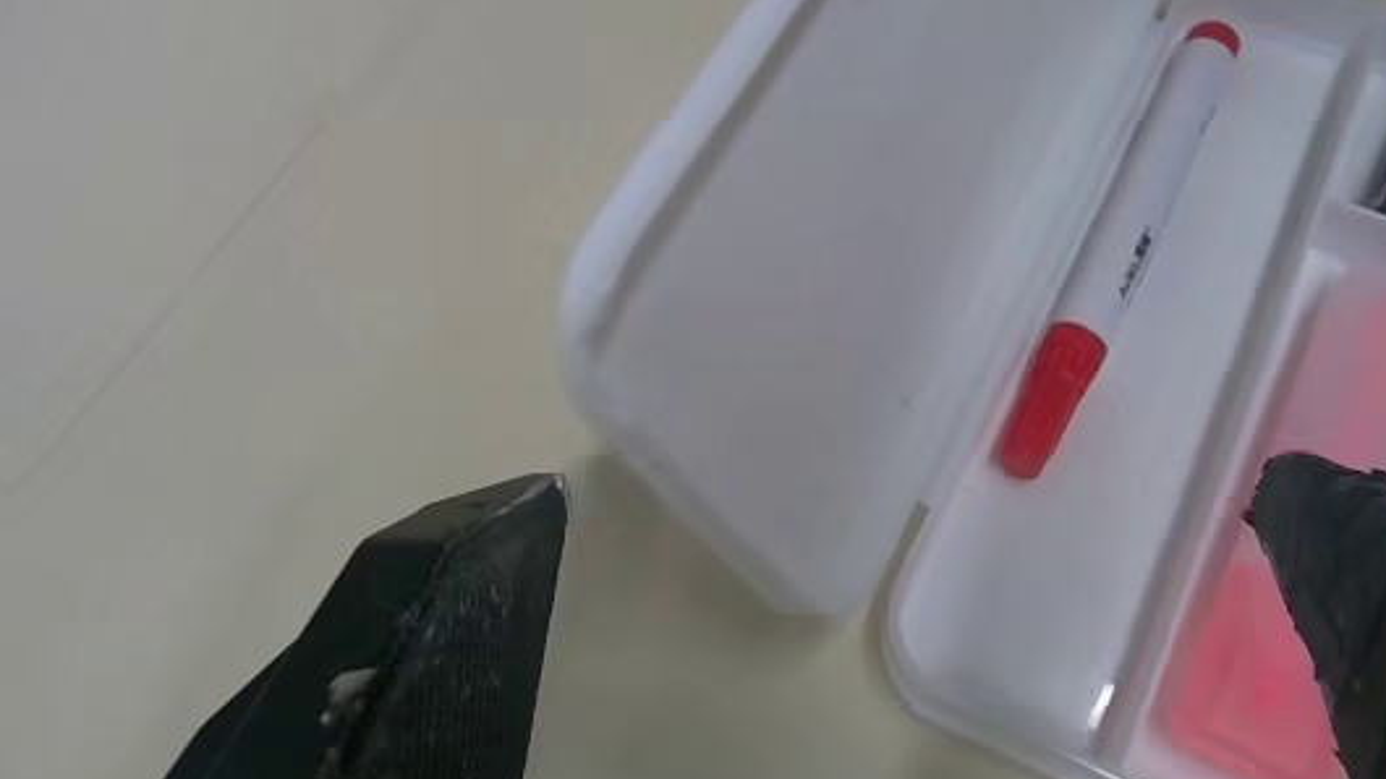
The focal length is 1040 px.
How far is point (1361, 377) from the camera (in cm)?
21.5
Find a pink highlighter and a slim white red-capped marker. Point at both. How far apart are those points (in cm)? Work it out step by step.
Pink highlighter: at (1345, 375), depth ~ 21.6 cm
Slim white red-capped marker: at (1117, 249), depth ~ 22.2 cm
Difference in the image plane ~ 5.3 cm
Depth difference = 22.2 - 21.6 = 0.6 cm
Total distance = sqrt(difference in the image plane**2 + depth difference**2) = sqrt(5.3**2 + 0.6**2) = 5.3 cm
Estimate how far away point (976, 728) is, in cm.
19.3
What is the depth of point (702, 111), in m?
0.14
